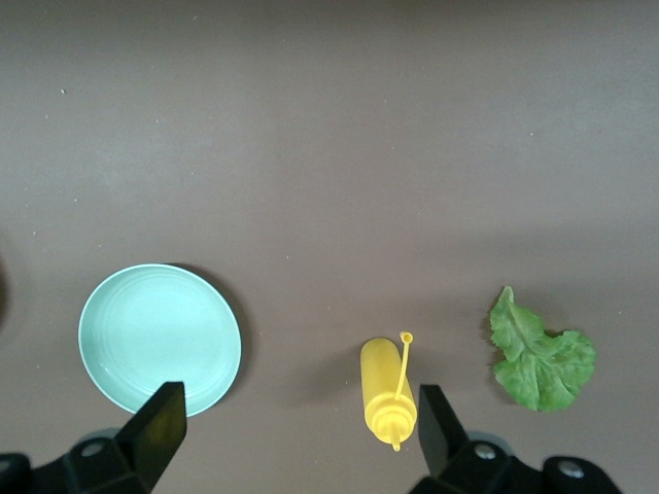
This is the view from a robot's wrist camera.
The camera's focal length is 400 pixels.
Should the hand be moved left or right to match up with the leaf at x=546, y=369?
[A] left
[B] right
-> [B]
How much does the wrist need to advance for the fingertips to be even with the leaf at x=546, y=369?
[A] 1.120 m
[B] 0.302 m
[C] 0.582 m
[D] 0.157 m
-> [B]
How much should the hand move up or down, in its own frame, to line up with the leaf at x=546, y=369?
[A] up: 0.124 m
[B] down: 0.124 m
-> [B]
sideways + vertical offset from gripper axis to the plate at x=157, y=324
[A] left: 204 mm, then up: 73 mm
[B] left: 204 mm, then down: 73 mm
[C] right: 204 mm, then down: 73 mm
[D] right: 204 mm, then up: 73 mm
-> [B]
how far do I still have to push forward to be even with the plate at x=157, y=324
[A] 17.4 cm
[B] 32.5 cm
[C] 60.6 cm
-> [B]
